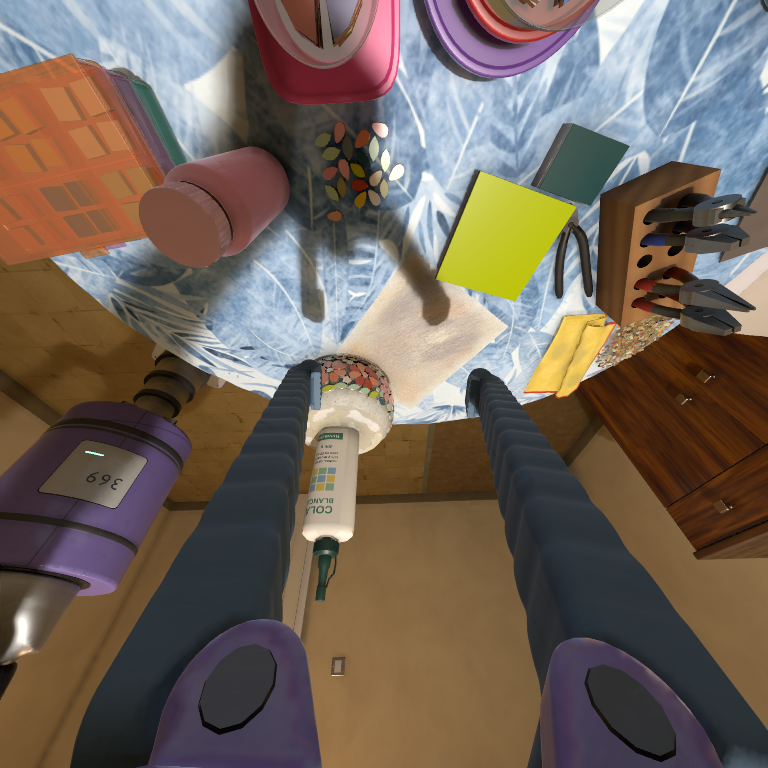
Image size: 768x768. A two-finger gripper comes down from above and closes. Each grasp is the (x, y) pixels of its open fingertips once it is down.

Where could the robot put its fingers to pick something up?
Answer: [[161, 161], [239, 261]]

